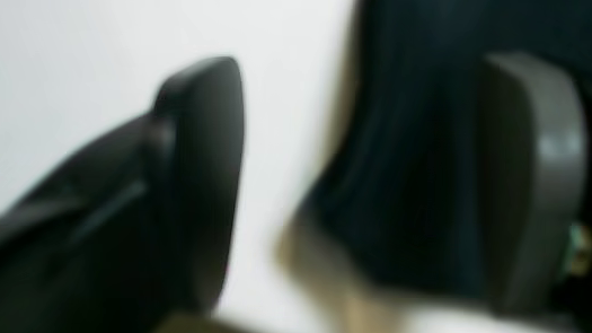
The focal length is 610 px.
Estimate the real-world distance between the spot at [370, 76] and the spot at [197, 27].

0.045 metres.

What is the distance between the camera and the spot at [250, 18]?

0.148 metres.

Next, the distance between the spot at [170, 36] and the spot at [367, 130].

0.054 metres.

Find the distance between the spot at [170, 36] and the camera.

0.154 metres.

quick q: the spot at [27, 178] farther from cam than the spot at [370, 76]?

Yep.

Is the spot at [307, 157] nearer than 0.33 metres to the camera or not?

Yep.

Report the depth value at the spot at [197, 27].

0.152 metres.

